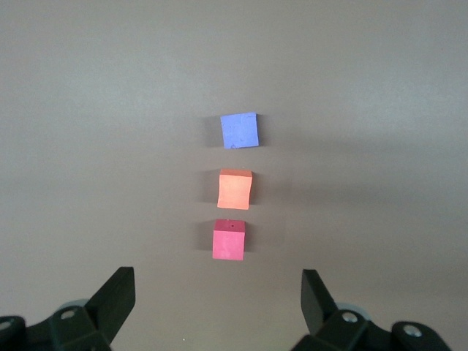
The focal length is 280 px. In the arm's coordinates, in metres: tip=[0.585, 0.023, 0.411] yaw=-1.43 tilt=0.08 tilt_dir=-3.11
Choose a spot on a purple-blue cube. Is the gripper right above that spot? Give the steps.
Purple-blue cube: pixel (239, 127)
Where the gripper would land: (232, 179)
Gap right in the image ≈ 0.015 m
Gap up in the image ≈ 0.093 m
Image right, in the arm's axes = (cos(yaw), sin(yaw)) = (cos(-1.43), sin(-1.43)) = (0.140, -0.990)
Image up, in the arm's axes = (-sin(yaw), cos(yaw)) = (0.990, 0.140)
Move = gap right × image right + gap up × image up = 0.015 × (0.140, -0.990) + 0.093 × (0.990, 0.140) = (0.094, -0.002) m
Target = tip + move = (0.585, 0.023) + (0.094, -0.002) = (0.679, 0.021) m
Length of the move = √(0.094² + (-0.002)²) = 0.094 m
Lined up (within 0.02 m)? 0.094 ≥ 0.02, so no
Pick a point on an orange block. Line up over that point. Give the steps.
Orange block: pixel (235, 180)
Where the gripper would land: (232, 179)
Gap right in the image ≈ 0.006 m
Gap up in the image ≈ -0.003 m
Image right, in the arm's axes = (cos(yaw), sin(yaw)) = (cos(-1.43), sin(-1.43)) = (0.140, -0.990)
Image up, in the arm's axes = (-sin(yaw), cos(yaw)) = (0.990, 0.140)
Move = gap right × image right + gap up × image up = 0.006 × (0.140, -0.990) + (-0.003) × (0.990, 0.140) = (-0.002, -0.006) m
Target = tip + move = (0.585, 0.023) + (-0.002, -0.006) = (0.583, 0.017) m
Length of the move = √((-0.002)² + (-0.006)²) = 0.006 m
Already lined up (within 0.02 m)? 0.006 < 0.02, so yes
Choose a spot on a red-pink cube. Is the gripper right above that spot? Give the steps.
Red-pink cube: pixel (229, 232)
Where the gripper would land: (232, 179)
Gap right in the image ≈ -0.007 m
Gap up in the image ≈ -0.103 m
Image right, in the arm's axes = (cos(yaw), sin(yaw)) = (cos(-1.43), sin(-1.43)) = (0.140, -0.990)
Image up, in the arm's axes = (-sin(yaw), cos(yaw)) = (0.990, 0.140)
Move = gap right × image right + gap up × image up = -0.007 × (0.140, -0.990) + (-0.103) × (0.990, 0.140) = (-0.103, -0.007) m
Target = tip + move = (0.585, 0.023) + (-0.103, -0.007) = (0.482, 0.016) m
Length of the move = √((-0.103)² + (-0.007)²) = 0.103 m
Lined up (within 0.02 m)? 0.103 ≥ 0.02, so no
